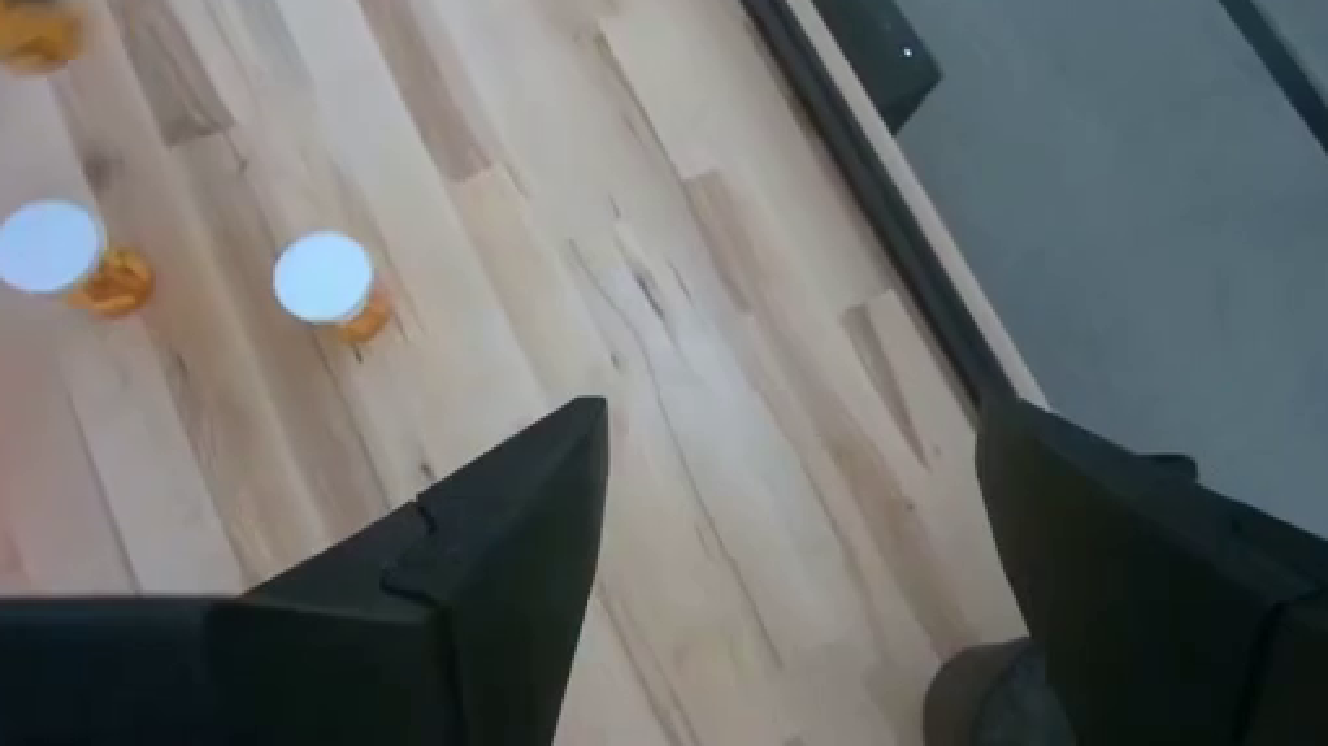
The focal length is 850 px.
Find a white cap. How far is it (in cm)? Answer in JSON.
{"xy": [50, 237], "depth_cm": 39.4}
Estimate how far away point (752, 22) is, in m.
0.56
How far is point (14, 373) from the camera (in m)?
0.43
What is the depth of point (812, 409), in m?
0.50
